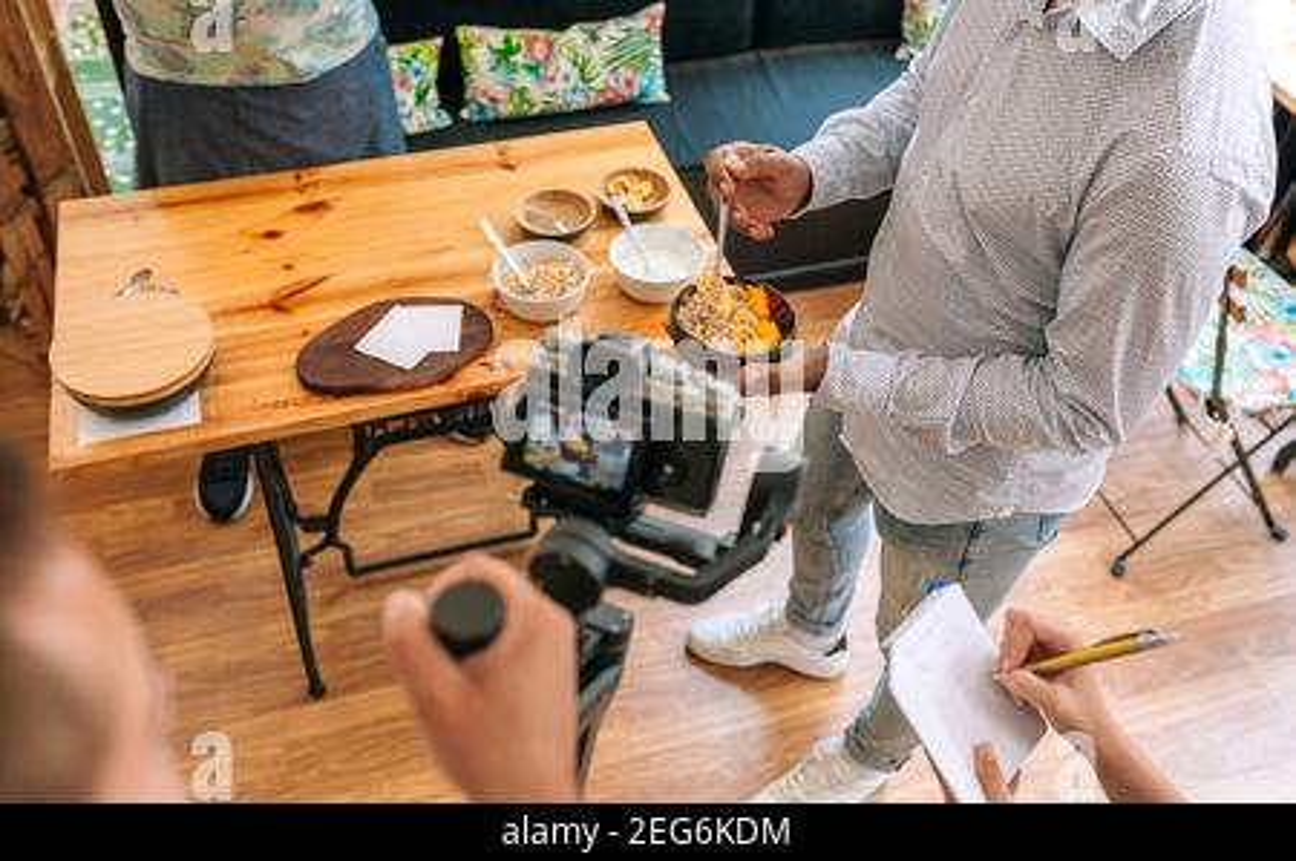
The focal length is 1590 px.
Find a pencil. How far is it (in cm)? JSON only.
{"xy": [1101, 652], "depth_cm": 144.0}
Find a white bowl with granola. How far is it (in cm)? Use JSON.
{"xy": [542, 280], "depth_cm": 192.0}
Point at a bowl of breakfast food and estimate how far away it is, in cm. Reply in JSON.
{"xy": [732, 318], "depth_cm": 179.8}
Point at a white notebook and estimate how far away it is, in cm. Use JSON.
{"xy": [957, 692], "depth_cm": 155.7}
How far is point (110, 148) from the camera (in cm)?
266.6
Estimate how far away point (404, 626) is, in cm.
101.6
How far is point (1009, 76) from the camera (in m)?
1.51
